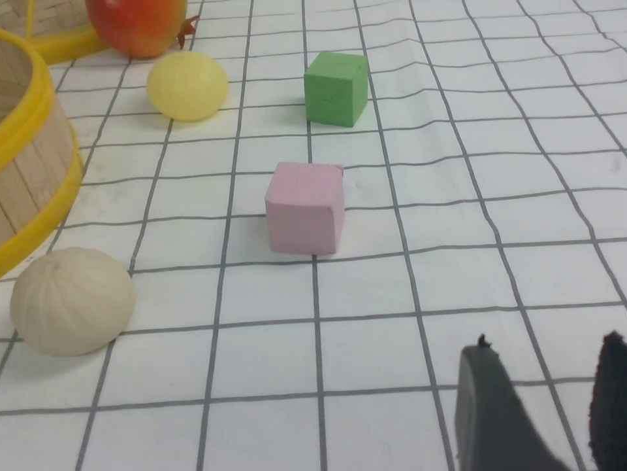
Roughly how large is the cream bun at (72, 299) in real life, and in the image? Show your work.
True size ≈ 4.8 cm
Edges: (65, 355), (80, 247)
Apparent size = sqrt((80 - 65)^2 + (355 - 247)^2) = 109 px
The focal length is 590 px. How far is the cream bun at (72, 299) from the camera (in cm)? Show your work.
Distance from the camera = focal length * true size / apparent size = 590 * 4.8 / 109 = 26.0 cm
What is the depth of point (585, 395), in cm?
23.9
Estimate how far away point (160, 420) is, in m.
0.24
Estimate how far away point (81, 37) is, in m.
0.49
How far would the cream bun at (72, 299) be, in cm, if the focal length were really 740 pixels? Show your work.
Distance from the camera = focal length * true size / apparent size = 740 * 4.8 / 109 = 32.6 cm
